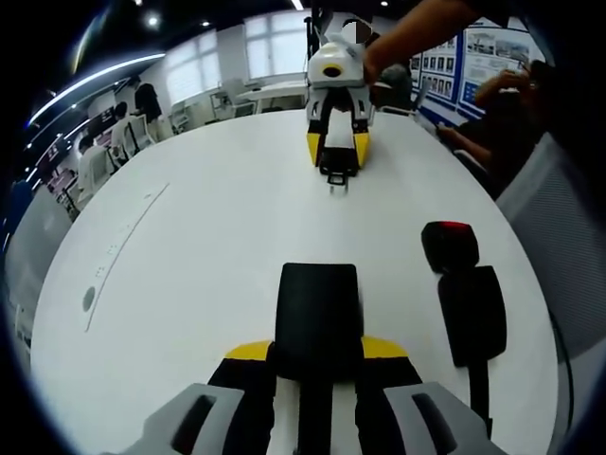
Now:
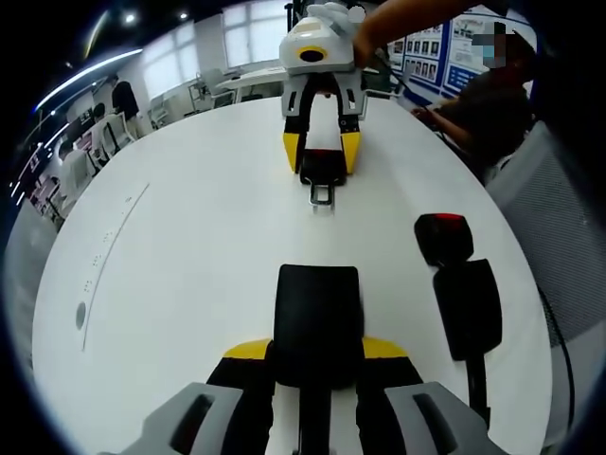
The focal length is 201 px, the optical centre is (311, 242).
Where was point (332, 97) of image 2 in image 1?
[347, 111]
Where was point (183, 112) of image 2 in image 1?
[204, 119]
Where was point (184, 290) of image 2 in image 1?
[196, 281]
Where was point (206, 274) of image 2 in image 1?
[219, 268]
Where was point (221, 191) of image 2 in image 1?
[239, 194]
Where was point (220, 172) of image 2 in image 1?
[239, 176]
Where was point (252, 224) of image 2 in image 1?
[266, 225]
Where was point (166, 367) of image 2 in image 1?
[168, 352]
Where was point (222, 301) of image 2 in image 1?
[232, 294]
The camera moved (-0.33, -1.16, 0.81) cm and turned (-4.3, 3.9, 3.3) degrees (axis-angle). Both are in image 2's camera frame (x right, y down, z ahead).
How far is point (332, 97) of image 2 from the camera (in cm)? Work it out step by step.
In image 1: (347, 111)
Lens distortion: too large to triangulate
Depth by eye ≈ 47.7 cm
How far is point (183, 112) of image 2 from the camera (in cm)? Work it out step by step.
In image 1: (204, 119)
Lens distortion: too large to triangulate
Depth by eye ≈ 260.5 cm
